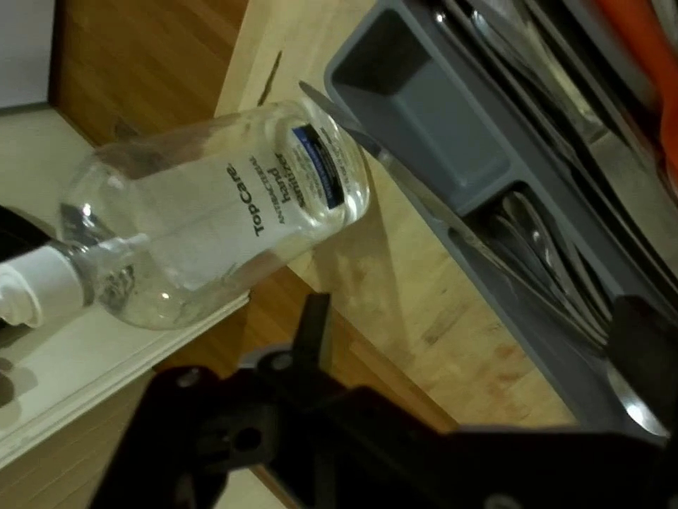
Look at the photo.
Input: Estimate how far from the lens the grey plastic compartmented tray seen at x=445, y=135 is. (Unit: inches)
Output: Looks like 13.0 in.
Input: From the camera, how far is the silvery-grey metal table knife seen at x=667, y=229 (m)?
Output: The camera is 0.254 m from the silvery-grey metal table knife seen at x=667, y=229.
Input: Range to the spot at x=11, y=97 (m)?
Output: Close to 2.032 m.
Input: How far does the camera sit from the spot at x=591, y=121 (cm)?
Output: 25.2 cm.
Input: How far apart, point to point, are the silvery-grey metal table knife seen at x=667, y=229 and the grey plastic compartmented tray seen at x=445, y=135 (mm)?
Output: Best guess: 140 mm.
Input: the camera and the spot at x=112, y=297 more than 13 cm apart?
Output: yes
